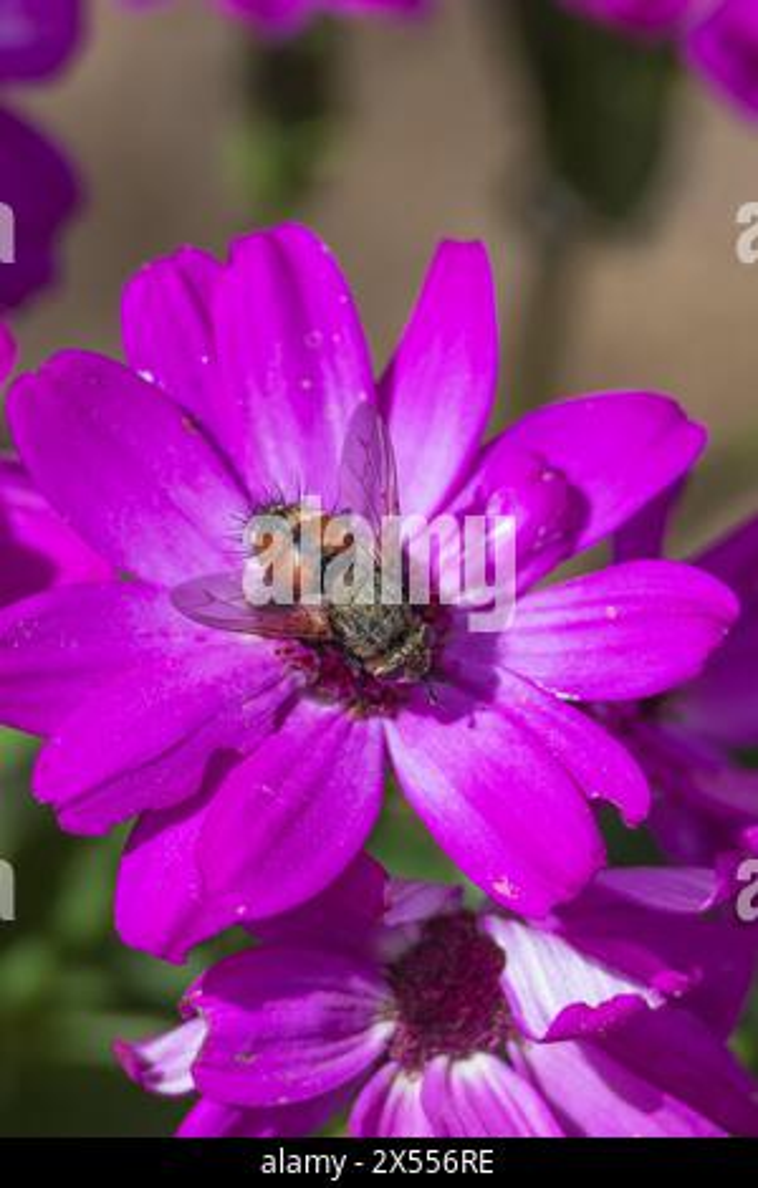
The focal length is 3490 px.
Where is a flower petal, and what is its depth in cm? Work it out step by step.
Position in the image: (443, 377)
Opposite edges: (420, 514), (468, 243)
Apparent size = sqrt((468 - 420)**2 + (514 - 243)**2) = 275 px
True size ~ 1.5 cm
Depth = focal length * true size / apparent size = 3490 * 1.5 / 275 = 19.0 cm
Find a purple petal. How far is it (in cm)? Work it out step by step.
Position in the image: (289, 362)
Opposite edges: (281, 228), (296, 496)
Apparent size = sqrt((296 - 281)**2 + (496 - 228)**2) = 268 px
True size ~ 1.5 cm
Depth = focal length * true size / apparent size = 3490 * 1.5 / 268 = 19.5 cm
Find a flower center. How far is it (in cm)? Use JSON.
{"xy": [448, 994], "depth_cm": 19.5}
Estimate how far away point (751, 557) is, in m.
0.21
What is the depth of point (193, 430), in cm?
19.0
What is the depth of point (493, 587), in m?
0.20
